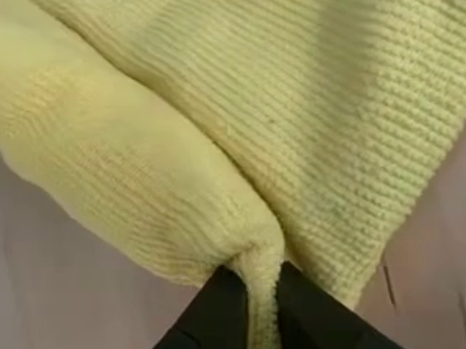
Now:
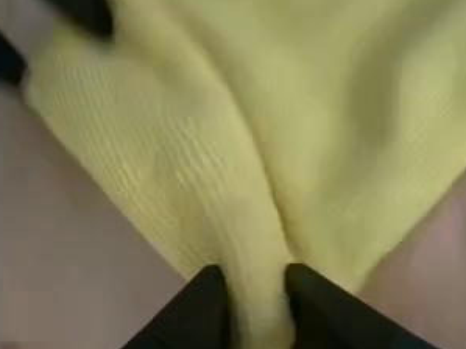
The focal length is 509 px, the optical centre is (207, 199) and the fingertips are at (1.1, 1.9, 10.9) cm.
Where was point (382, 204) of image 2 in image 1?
[382, 169]
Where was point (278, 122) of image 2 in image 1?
[238, 104]
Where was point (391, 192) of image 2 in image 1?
[391, 151]
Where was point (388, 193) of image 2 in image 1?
[388, 154]
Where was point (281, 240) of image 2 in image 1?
[277, 234]
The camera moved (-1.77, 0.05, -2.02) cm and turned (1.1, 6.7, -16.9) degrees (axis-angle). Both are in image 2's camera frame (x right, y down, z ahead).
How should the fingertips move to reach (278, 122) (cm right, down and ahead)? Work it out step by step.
Same point in image 1: (238, 104)
Lens distortion: small
Corrected for the turn = (238, 104) rotated by (-1.1, -6.7, 16.9) degrees = (204, 119)
Disparity in x = 204 - 278 = -74 px
Pixels from centre = 204 - 207 = -3 px
Depth = (focal length * move right - pixels from centre * move ahead) / disparity = (509 * (-1.77) - (-3) * (-2.02)) / (-74) = (-900.93 - 6.06) / (-74) = -906.99 / (-74) = 12.3 cm
Right of the camera = (x - centre x) * depth / focal length = (278 - 207) * 12.3 / 509 = 1.7 cm
Down from the camera = (y - centre y) * depth / focal length = (122 - 199) * 12.3 / 509 = -1.9 cm
Offset = (right, down, depth) - fingertips = (1.7, -1.9, 12.3) - (1.1, 1.9, 10.9) = (0.6, -3.8, 1.4) cm
Between the fingers? no
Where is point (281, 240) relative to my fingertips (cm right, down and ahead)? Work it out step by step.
Same point in image 1: (277, 234)
Lens distortion: small
Corrected for the turn = (277, 234) rotated by (-1.1, -6.7, 16.9) degrees = (203, 253)
Disparity in x = 203 - 281 = -78 px
Pixels from centre = 203 - 207 = -4 px
Depth = (focal length * move right - pixels from centre * move ahead) / disparity = (509 * (-1.77) - (-4) * (-2.02)) / (-78) = (-900.93 - 8.08) / (-78) = -909.01 / (-78) = 11.7 cm
Right of the camera = (x - centre x) * depth / focal length = (281 - 207) * 11.7 / 509 = 1.7 cm
Down from the camera = (y - centre y) * depth / focal length = (240 - 199) * 11.7 / 509 = 0.9 cm
Offset = (right, down, depth) - fingertips = (1.7, 0.9, 11.7) - (1.1, 1.9, 10.9) = (0.6, -1.0, 0.8) cm
Between the fingers? maybe
